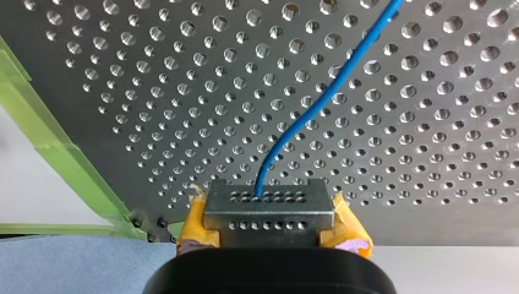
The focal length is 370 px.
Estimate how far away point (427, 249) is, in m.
0.352
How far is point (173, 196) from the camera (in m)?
0.350
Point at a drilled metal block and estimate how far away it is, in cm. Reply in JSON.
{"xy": [279, 218], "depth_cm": 11.4}
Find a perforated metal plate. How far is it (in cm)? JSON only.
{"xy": [175, 82], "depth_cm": 24.6}
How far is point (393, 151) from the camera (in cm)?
26.6
